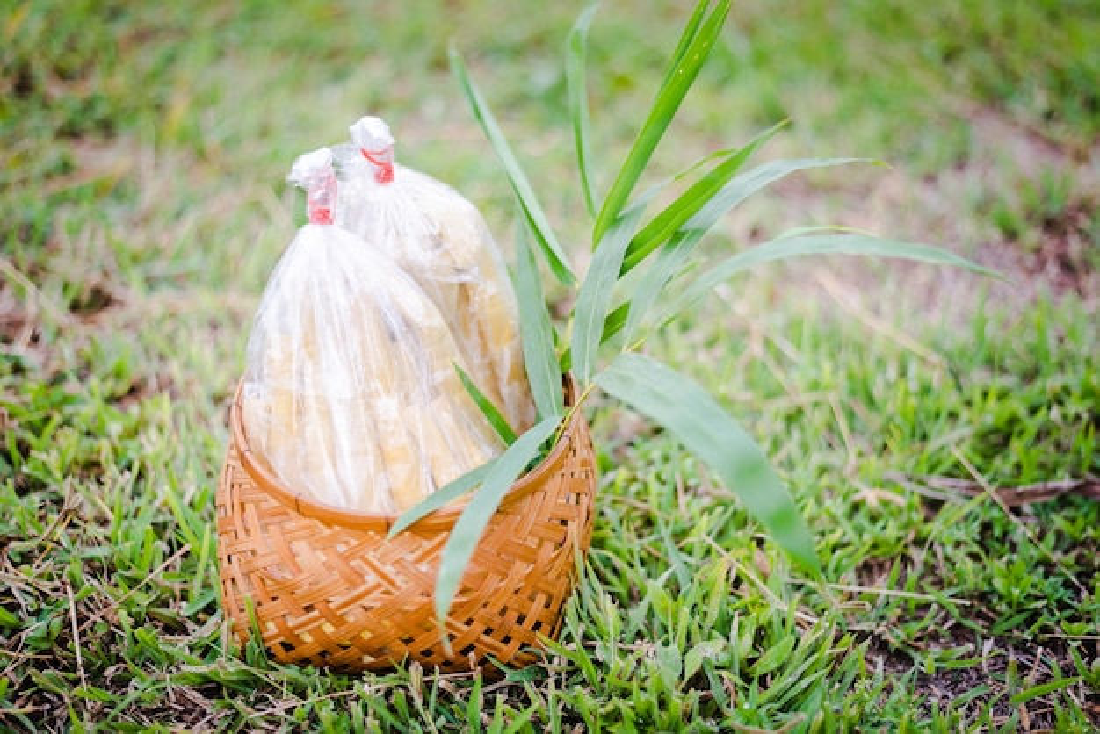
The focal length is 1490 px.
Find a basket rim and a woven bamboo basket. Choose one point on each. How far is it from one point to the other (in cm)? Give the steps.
Basket rim: pixel (383, 518), depth ~ 84.7 cm
Woven bamboo basket: pixel (392, 580), depth ~ 86.7 cm
Offset in the image plane ~ 3.8 cm
Depth offset = 86.7 - 84.7 = 2.0 cm
Total distance = sqrt(offset in the image plane**2 + depth offset**2) = sqrt(3.8**2 + 2.0**2) = 4.3 cm
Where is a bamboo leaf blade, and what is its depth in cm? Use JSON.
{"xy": [513, 174], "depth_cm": 95.9}
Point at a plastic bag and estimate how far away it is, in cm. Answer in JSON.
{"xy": [354, 373], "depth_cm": 87.5}
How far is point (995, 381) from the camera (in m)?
1.202
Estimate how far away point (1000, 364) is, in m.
1.243
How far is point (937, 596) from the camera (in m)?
1.018
